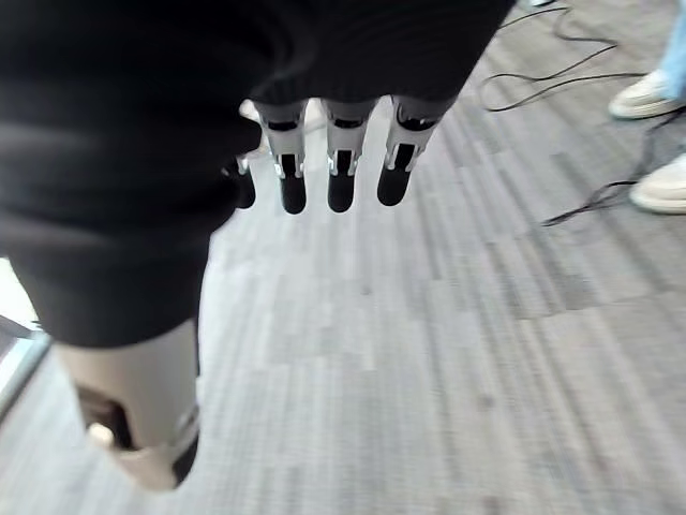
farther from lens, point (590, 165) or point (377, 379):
point (590, 165)
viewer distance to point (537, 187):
0.78 m
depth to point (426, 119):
0.11 m
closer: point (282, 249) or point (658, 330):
point (658, 330)
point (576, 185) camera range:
0.74 m
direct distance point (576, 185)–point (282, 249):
0.76 m
